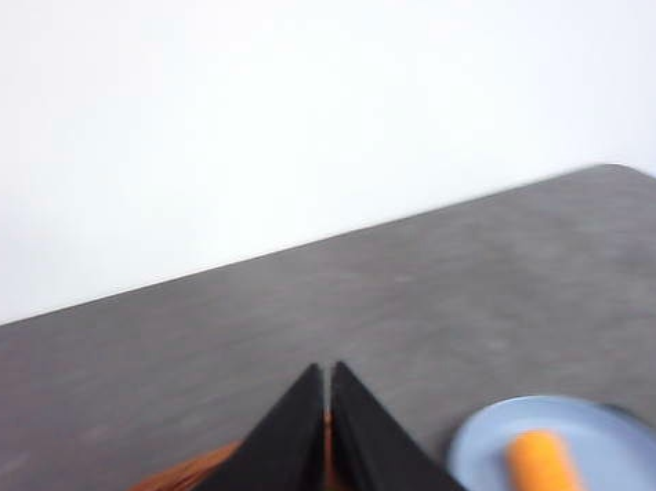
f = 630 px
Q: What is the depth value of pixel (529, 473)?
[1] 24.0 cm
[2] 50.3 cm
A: 2
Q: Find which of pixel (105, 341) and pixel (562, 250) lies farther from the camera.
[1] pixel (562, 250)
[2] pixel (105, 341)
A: 1
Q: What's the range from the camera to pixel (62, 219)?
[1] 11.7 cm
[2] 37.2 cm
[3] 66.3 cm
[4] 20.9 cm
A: 3
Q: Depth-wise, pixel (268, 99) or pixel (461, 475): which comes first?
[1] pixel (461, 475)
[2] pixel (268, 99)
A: 1
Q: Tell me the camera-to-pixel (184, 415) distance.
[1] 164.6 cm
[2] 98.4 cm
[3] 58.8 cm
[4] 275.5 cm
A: 3
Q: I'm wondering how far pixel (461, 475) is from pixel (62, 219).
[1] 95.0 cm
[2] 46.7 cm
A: 2
